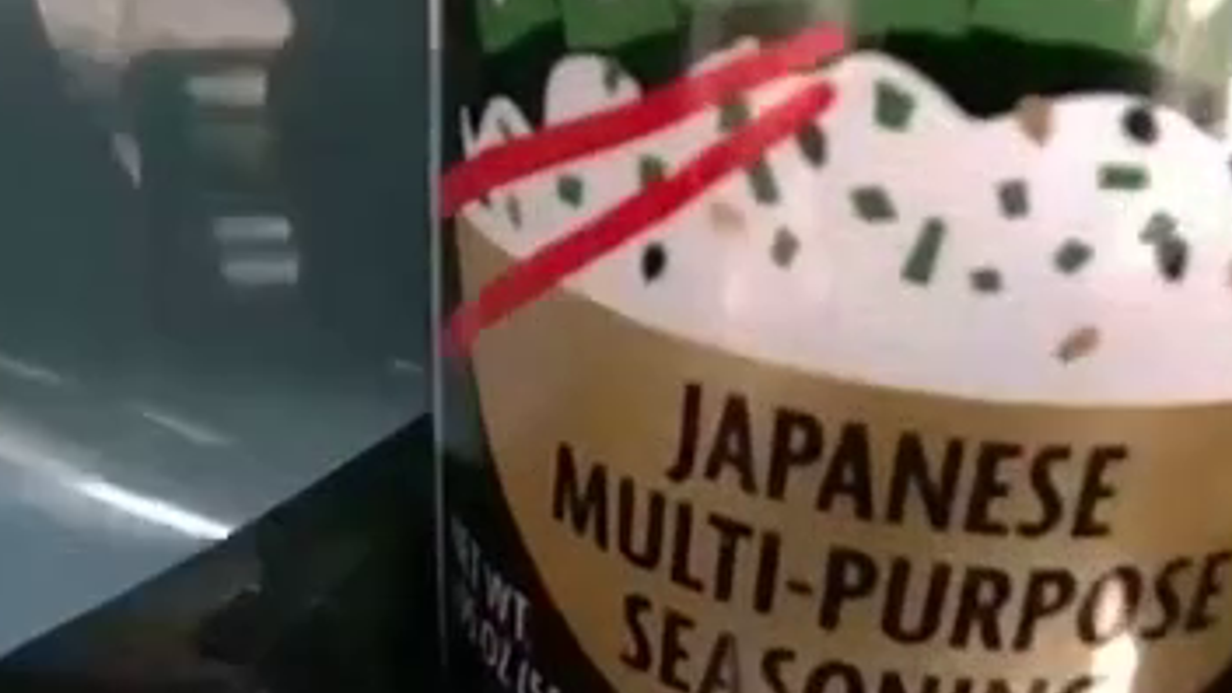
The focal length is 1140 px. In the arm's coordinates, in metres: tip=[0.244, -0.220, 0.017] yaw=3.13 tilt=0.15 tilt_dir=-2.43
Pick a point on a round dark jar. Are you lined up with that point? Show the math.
Round dark jar: pixel (950, 306)
Where the gripper would land: (834, 424)
Gap right in the image ≈ -0.004 m
Gap up in the image ≈ 0.028 m
Image right, in the arm's axes = (cos(yaw), sin(yaw)) = (cos(3.13), sin(3.13)) = (-1.000, 0.012)
Image up, in the arm's axes = (-sin(yaw), cos(yaw)) = (-0.012, -1.000)
Move = gap right × image right + gap up × image up = -0.004 × (-1.000, 0.012) + 0.028 × (-0.012, -1.000) = (0.004, -0.028) m
Target = tip + move = (0.244, -0.220) + (0.004, -0.028) = (0.248, -0.248) m
Distance to move = √(0.004² + (-0.028)²) = 0.028 m
Lined up (within 0.02 m)? 0.028 ≥ 0.02, so no
